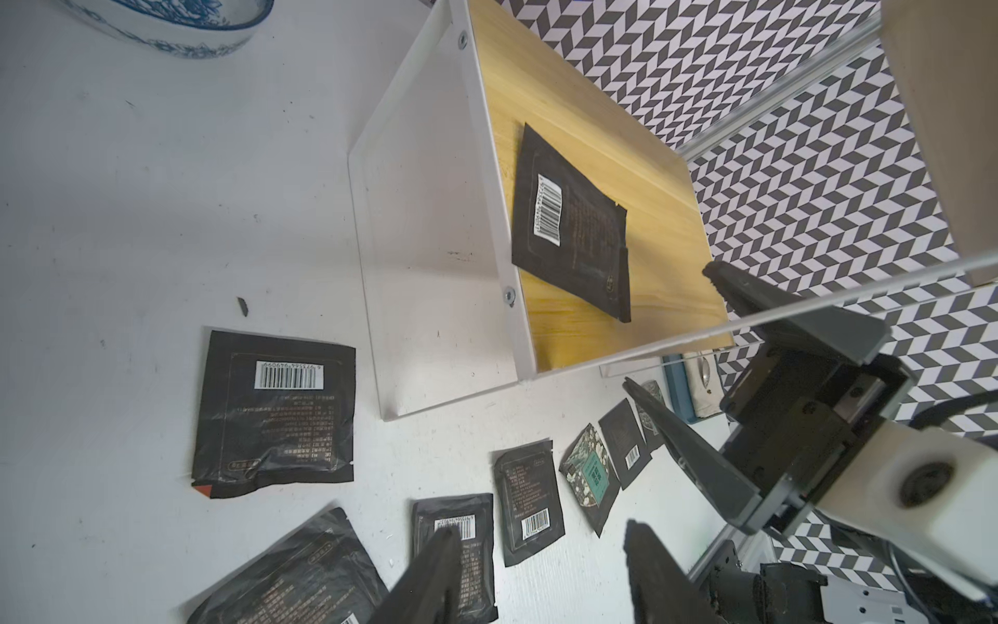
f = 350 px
Suppose you stand behind the camera facing the same way. Which shoulder, left or right, is the black end bag at column 275, row 419 closer to? -> Left
Which side border of the image, left or right, has less space between it and the blue-and-white bowl at column 192, row 29? -> Left
